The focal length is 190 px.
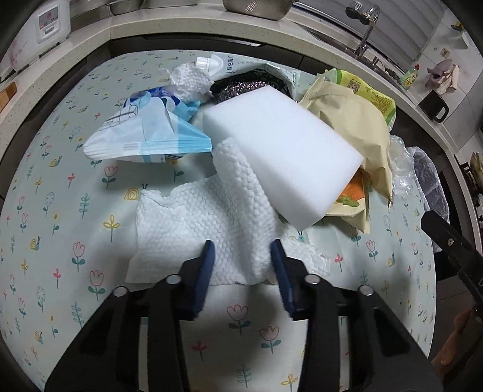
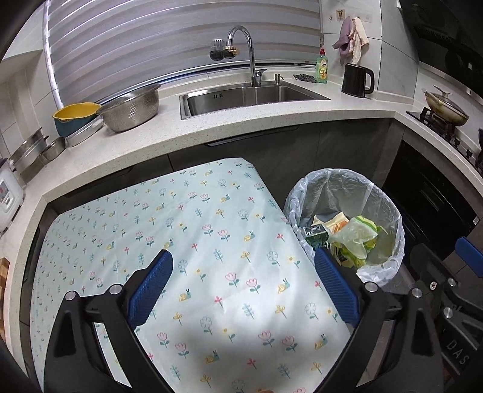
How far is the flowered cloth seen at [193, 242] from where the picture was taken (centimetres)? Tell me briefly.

Close to 29 cm.

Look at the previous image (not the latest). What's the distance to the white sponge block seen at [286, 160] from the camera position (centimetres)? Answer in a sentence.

The white sponge block seen at [286, 160] sits about 10 cm away.

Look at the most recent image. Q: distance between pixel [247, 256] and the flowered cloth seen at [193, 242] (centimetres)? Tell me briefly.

Roughly 9 cm in a straight line.

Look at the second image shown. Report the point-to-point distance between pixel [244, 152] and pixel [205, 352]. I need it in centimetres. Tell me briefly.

roughly 50 cm

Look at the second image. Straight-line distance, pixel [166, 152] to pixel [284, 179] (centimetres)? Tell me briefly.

About 43 cm apart.

